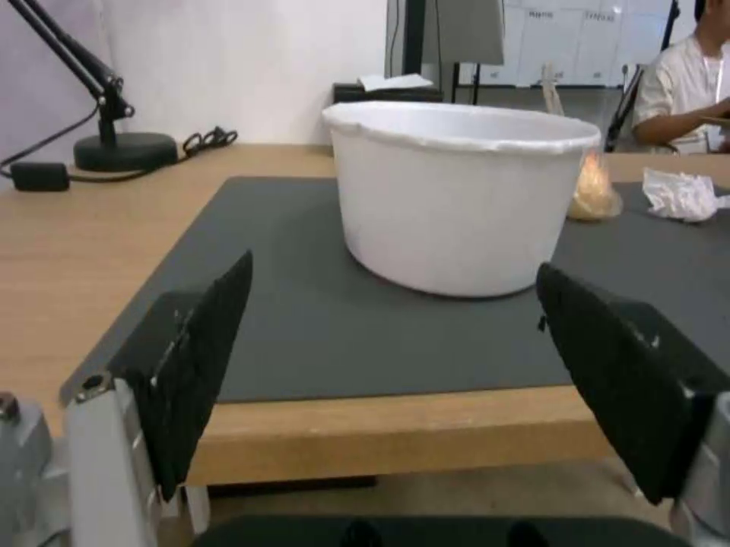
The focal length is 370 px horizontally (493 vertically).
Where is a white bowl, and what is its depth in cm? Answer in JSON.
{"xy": [457, 191], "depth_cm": 24.4}
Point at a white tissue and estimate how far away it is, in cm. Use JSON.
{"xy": [680, 196], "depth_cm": 44.9}
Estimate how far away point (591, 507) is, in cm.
109.3
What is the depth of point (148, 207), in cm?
43.6
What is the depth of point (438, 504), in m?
1.069
